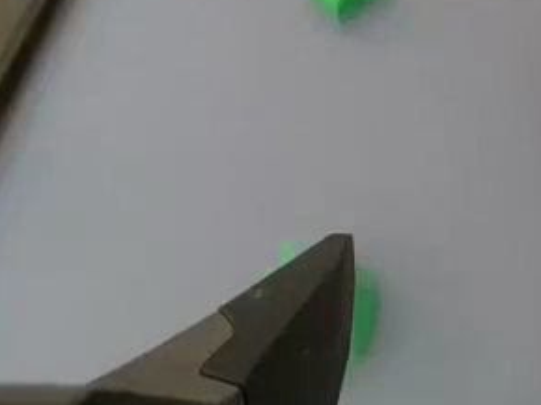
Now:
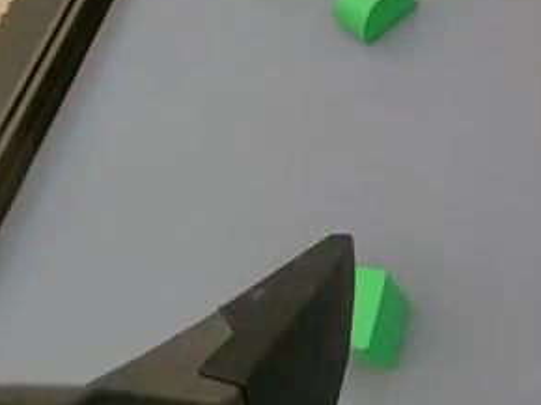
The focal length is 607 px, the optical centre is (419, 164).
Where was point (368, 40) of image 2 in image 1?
[343, 19]
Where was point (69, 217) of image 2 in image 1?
[34, 210]
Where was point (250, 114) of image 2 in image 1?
[222, 101]
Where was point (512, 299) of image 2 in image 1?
[490, 291]
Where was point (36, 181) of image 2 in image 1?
[0, 173]
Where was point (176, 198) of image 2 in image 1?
[144, 189]
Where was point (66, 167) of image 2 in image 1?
[31, 157]
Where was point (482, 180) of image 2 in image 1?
[460, 167]
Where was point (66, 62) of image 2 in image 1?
[31, 49]
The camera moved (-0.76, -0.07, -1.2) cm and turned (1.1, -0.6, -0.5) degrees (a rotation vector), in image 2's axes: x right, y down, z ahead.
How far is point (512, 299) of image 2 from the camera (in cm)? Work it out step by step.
In image 1: (490, 291)
Lens distortion: small
With the camera's turn undone = (490, 291) rotated by (-1.1, 0.6, 0.5) degrees = (496, 304)
Disparity in x = 496 - 512 = -16 px
Pixels from centre = 496 - 419 = 77 px
Depth = (focal length × move right - pixels from centre × move ahead) / disparity = (607 × (-0.76) - 77 × (-1.2)) / (-16) = (-461.32 - (-92.4)) / (-16) = -368.92 / (-16) = 23.1 cm
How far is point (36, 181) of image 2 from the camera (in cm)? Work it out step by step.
In image 1: (0, 173)
Lens distortion: small
With the camera's turn undone = (0, 173) rotated by (-1.1, 0.6, 0.5) degrees = (9, 181)
Disparity in x = 9 - 36 = -27 px
Pixels from centre = 9 - 419 = -410 px
Depth = (focal length × move right - pixels from centre × move ahead) / disparity = (607 × (-0.76) - (-410) × (-1.2)) / (-27) = (-461.32 - 492) / (-27) = -953.32 / (-27) = 35.3 cm
